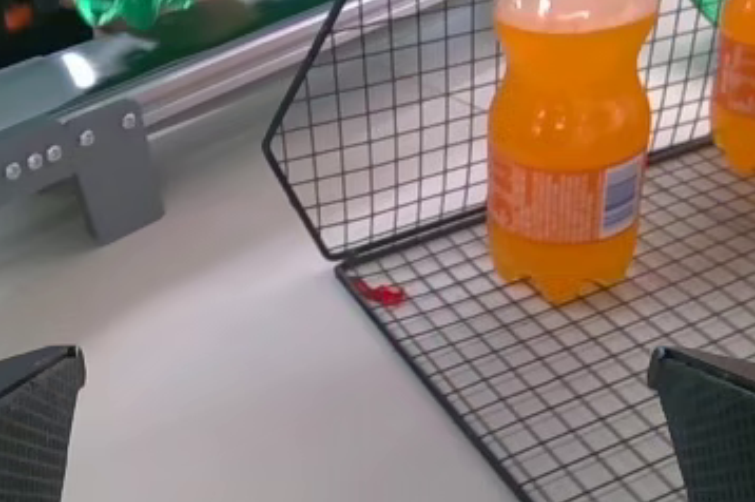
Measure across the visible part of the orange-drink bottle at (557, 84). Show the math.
Physical span: about 5.0 cm
Opposite edges: (502, 82), (643, 89)
Span in the image = sqrt((643 - 502)^2 + (89 - 82)^2) = 141 px
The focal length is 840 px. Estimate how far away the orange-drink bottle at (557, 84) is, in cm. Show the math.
Distance = focal length * physical span / span in the image = 840 * 5.0 / 141 = 29.8 cm
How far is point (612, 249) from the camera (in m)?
0.329
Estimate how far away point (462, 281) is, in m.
0.367
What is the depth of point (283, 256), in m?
0.403
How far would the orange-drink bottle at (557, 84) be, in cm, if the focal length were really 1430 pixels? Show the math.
Distance = focal length * physical span / span in the image = 1430 * 5.0 / 141 = 50.7 cm
